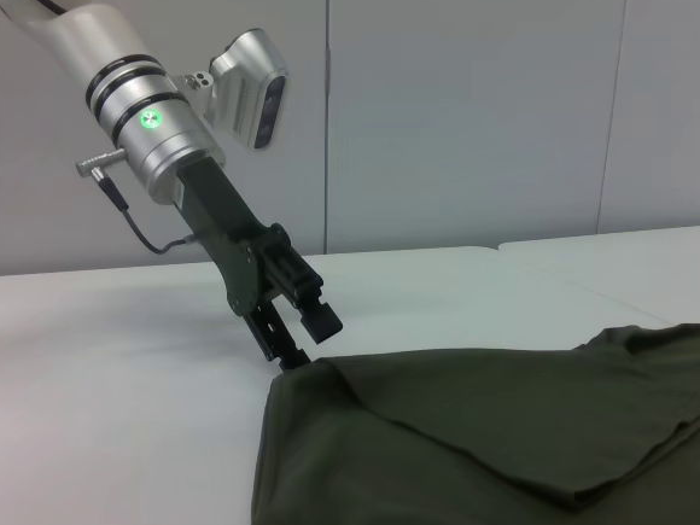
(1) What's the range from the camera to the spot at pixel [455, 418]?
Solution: 44.3 centimeters
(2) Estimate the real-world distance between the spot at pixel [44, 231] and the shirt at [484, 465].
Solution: 55.8 centimeters
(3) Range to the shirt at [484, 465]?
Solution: 39.2 centimeters
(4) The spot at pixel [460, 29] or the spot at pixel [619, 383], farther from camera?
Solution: The spot at pixel [460, 29]
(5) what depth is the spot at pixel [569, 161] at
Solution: 95.5 centimeters
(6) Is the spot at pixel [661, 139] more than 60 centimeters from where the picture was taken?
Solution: Yes
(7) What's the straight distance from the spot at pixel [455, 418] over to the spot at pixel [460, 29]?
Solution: 54.8 centimeters
